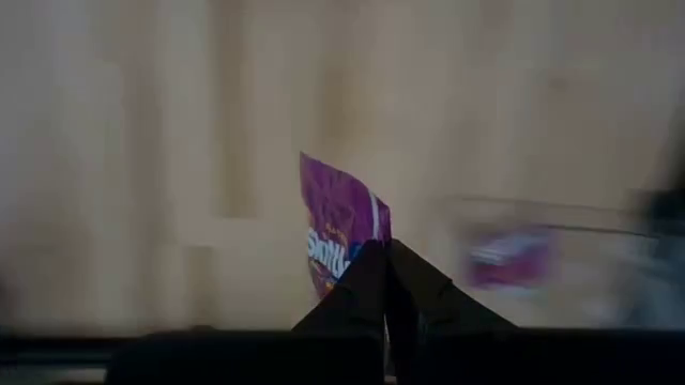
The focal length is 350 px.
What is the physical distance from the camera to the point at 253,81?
0.277 m

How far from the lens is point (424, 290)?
7.1cm

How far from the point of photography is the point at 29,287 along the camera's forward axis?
1.030 ft

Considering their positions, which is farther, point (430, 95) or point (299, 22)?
point (430, 95)

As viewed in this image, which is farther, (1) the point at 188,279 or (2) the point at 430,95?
(1) the point at 188,279

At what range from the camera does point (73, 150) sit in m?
0.282

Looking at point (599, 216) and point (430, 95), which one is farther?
point (599, 216)

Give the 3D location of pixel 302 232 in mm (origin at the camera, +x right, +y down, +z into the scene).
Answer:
(-39, 33, 316)

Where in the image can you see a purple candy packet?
[334, 219]

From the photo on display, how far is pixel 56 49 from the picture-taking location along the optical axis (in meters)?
0.260

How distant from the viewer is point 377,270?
0.082 meters

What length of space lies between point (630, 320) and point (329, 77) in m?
0.402

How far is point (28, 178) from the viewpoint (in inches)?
11.26

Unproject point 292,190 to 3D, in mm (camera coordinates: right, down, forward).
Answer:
(-46, -4, 305)

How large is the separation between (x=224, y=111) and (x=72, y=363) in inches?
11.02

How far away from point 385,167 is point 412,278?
23.3 centimetres

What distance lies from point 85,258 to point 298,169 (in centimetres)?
21.0

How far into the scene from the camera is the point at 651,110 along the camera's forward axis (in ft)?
1.004
